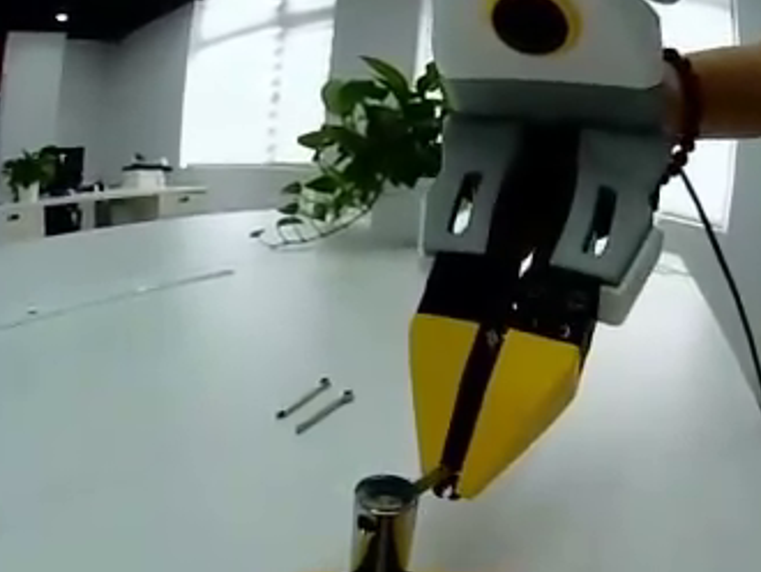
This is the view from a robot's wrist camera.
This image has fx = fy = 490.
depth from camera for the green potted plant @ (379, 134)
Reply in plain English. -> About 79.0 cm.
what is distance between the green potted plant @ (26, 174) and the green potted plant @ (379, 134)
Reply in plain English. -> roughly 288.1 cm
